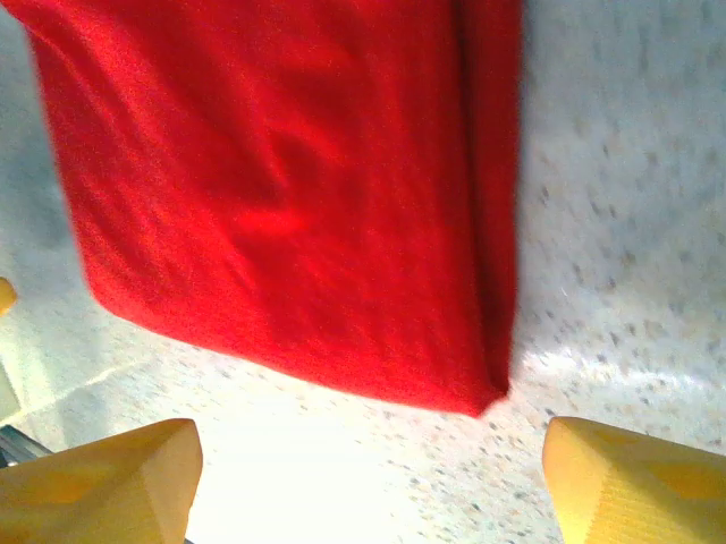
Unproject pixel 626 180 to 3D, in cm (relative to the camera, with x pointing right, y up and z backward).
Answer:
(6.1, 2.2, -10.3)

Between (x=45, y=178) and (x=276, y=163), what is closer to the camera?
(x=276, y=163)

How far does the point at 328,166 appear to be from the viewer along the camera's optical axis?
0.13 metres

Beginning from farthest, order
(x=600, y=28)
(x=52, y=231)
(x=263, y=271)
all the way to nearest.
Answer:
(x=52, y=231) → (x=263, y=271) → (x=600, y=28)

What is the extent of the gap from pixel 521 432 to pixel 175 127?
15.9 centimetres

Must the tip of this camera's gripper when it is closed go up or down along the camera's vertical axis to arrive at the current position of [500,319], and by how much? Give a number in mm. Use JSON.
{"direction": "up", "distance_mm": 22}

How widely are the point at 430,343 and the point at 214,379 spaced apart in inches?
6.06

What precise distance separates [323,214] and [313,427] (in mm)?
114

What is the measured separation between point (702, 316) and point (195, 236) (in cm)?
15.8

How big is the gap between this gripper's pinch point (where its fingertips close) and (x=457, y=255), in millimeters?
53

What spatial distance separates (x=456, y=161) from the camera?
4.41 inches

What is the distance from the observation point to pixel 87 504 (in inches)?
2.38

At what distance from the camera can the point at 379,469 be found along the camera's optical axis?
7.44 inches

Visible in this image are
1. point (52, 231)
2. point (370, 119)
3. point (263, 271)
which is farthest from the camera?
point (52, 231)

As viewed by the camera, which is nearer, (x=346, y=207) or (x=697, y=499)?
(x=697, y=499)

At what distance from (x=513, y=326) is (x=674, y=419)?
4.7 centimetres

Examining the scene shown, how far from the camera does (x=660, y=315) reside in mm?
109

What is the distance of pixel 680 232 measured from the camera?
0.331ft

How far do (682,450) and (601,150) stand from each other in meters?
0.07

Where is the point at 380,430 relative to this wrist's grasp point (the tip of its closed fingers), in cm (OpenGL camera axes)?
(0.5, -2.8, -8.7)

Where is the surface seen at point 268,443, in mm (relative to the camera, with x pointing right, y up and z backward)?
(-51, -88, -233)

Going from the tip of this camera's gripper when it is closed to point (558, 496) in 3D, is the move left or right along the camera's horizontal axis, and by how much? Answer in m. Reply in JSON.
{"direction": "right", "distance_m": 0.038}

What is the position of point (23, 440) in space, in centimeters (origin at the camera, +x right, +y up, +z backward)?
(-44.4, -21.3, -57.1)

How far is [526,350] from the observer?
0.13 metres

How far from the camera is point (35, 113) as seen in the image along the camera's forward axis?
0.826 feet

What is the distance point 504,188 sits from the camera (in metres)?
0.12

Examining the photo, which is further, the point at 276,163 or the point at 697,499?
the point at 276,163
